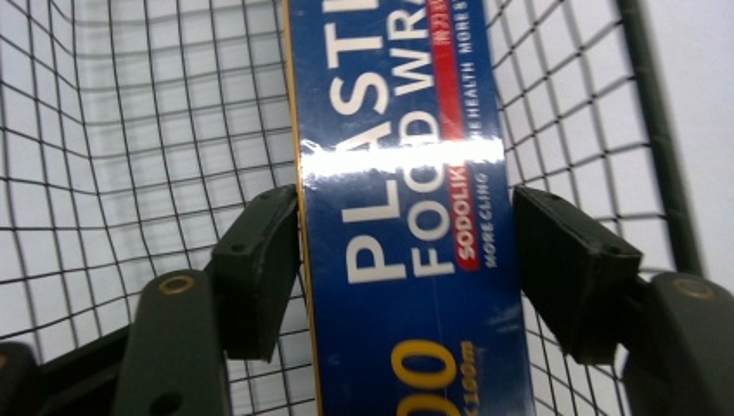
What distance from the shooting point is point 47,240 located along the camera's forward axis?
0.15 m

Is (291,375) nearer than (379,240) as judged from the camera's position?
No

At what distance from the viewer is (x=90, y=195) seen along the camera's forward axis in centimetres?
14.9

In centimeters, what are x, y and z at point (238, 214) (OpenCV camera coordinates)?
(-5.3, 0.2, 15.3)

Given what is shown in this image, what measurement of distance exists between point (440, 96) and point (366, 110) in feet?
0.06

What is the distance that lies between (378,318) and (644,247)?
138mm

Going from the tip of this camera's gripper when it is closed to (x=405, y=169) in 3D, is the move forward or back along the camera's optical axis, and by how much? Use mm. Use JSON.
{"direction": "back", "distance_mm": 31}

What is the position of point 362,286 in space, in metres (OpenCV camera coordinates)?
(-0.001, 0.016, 0.078)

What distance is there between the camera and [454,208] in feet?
0.26

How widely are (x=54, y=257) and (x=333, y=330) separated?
13.6 cm

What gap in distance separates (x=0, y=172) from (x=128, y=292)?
0.207 ft

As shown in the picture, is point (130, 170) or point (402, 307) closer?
point (402, 307)

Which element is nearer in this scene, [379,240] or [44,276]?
[379,240]

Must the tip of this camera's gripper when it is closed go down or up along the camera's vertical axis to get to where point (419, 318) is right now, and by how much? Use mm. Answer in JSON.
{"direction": "down", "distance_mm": 21}

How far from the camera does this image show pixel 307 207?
8.0cm

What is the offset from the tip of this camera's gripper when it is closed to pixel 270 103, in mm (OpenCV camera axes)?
(-50, -45, 43)

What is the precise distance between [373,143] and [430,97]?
1.6 cm

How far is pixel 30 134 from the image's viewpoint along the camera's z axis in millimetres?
142

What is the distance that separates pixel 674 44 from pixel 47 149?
0.26m

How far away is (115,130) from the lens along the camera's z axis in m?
0.15

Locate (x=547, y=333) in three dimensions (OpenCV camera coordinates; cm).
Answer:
(7.3, 5.1, 15.2)

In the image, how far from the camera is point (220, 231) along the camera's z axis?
0.15m

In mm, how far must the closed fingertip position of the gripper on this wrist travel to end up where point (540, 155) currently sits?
81

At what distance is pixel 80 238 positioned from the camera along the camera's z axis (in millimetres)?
148

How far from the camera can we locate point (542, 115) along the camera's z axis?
15.8cm
